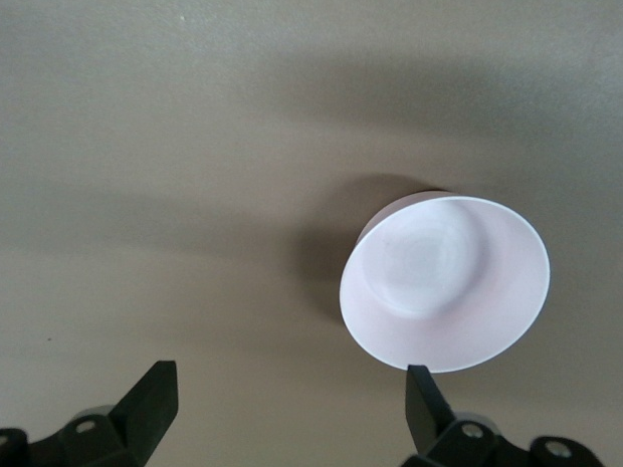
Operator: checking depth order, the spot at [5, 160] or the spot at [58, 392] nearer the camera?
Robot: the spot at [5, 160]
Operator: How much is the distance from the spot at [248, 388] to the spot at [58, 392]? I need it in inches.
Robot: about 6.4 inches
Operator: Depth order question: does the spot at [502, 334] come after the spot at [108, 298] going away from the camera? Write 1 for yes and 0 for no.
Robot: 0
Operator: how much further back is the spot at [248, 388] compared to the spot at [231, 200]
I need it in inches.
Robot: about 2.6 inches
